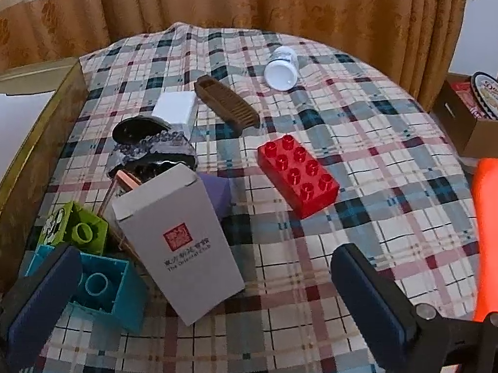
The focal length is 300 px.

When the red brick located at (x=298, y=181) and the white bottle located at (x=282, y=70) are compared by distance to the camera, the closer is the red brick.
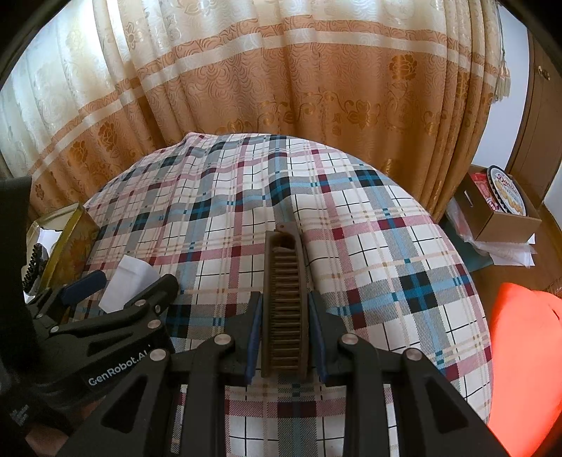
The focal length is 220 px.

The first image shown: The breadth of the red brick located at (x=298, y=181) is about 3.5 cm.
